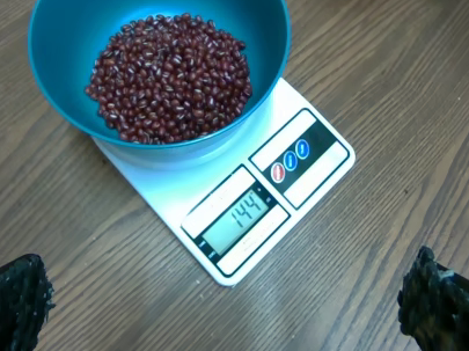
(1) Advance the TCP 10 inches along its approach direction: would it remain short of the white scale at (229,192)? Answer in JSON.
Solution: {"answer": false}
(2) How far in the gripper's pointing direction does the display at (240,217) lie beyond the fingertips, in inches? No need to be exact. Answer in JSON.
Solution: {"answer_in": 6}
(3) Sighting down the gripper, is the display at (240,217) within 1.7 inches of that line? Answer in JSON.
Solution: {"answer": false}
